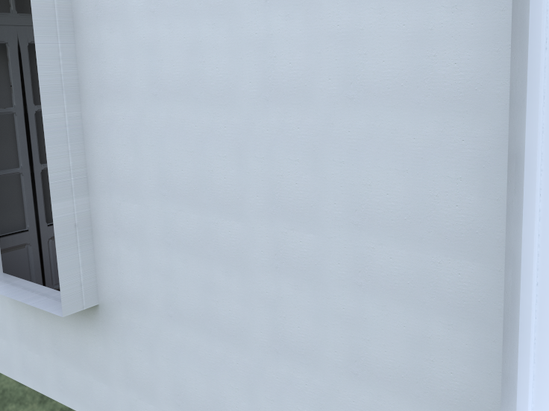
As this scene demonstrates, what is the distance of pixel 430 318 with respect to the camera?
2.21 m

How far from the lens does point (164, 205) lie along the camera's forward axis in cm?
299

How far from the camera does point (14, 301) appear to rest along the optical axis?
160 inches

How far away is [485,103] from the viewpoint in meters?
1.94

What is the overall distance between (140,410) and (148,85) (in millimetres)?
1648

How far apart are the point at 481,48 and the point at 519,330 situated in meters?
0.83

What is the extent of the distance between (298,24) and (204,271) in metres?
1.16

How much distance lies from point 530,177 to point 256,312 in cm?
135

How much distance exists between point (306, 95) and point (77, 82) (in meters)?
1.38

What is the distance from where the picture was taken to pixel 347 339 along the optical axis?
2458 mm

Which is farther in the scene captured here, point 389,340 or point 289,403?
point 289,403

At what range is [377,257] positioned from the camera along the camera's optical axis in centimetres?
230

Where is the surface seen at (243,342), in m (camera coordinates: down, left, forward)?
(0.58, 0.13, 2.83)

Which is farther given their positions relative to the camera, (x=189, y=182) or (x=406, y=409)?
(x=189, y=182)

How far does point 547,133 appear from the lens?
67.7 inches

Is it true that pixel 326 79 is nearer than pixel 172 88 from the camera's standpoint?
Yes

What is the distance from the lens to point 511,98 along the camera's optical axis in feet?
5.37

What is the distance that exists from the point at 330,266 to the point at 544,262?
85 centimetres

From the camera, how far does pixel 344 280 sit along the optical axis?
241 cm

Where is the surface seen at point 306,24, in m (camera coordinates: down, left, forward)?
(-0.64, -0.11, 2.31)

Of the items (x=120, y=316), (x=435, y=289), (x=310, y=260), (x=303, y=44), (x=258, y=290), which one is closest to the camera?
(x=435, y=289)

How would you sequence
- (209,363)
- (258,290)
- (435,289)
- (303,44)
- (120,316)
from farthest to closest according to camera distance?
(120,316) → (209,363) → (258,290) → (303,44) → (435,289)

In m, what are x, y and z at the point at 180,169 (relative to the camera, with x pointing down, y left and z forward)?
(-0.16, 0.40, 2.87)
